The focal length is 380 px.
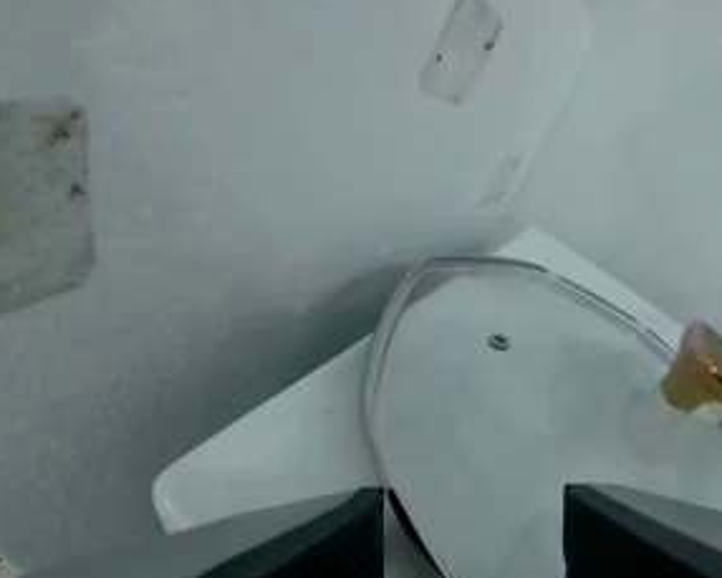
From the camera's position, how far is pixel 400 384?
0.515 ft

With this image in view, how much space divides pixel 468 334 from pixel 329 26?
0.157 m

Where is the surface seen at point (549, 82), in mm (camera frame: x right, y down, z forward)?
(159, -192, 292)

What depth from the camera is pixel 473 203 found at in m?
0.327

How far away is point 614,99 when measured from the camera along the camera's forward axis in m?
0.327

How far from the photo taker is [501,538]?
11.2cm

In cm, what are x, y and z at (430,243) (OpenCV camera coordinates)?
(5.5, -3.7, 30.4)

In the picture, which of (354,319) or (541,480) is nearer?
(541,480)

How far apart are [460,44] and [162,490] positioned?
0.228 meters

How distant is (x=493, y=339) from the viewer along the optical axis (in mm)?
203

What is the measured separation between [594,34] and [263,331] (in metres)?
0.425

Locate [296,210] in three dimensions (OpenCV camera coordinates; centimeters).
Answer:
(-2.9, -3.4, 17.3)

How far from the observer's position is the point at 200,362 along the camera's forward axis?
0.175m

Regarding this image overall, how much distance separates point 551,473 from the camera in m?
0.140

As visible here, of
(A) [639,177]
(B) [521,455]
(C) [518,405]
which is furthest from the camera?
(A) [639,177]

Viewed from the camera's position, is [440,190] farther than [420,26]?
Yes

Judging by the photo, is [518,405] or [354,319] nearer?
[518,405]

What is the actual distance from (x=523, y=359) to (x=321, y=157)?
14.9 centimetres

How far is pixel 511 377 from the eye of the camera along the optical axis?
18.3cm

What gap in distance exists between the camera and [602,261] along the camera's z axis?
0.384 metres

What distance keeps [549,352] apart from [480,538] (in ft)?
0.448

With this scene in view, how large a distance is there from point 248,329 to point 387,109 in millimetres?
124

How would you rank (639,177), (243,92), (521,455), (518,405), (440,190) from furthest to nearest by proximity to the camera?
(639,177) > (440,190) > (518,405) > (521,455) > (243,92)
